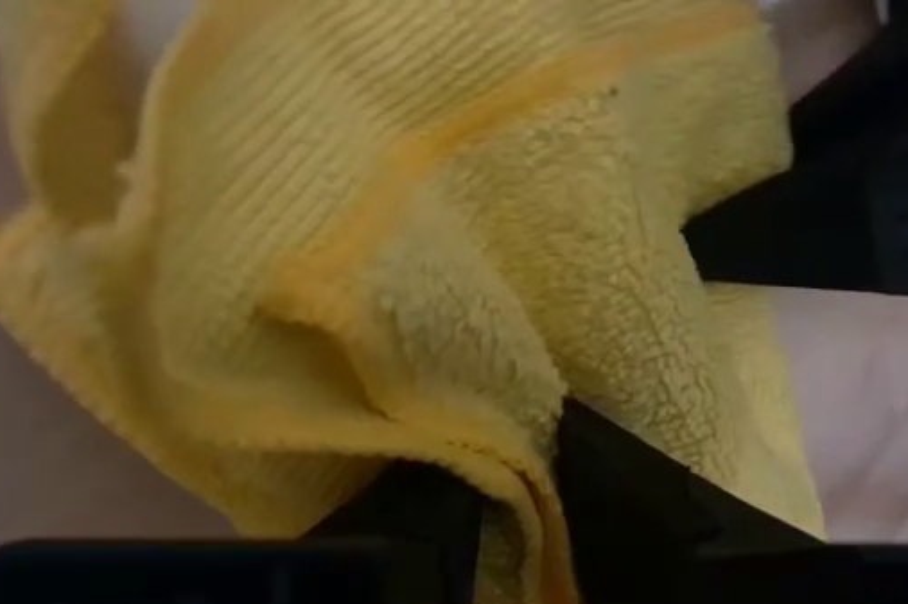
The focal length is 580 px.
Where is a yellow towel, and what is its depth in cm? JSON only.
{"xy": [332, 258], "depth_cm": 8.5}
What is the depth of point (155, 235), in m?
0.08
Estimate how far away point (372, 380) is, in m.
0.09
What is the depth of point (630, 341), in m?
0.10
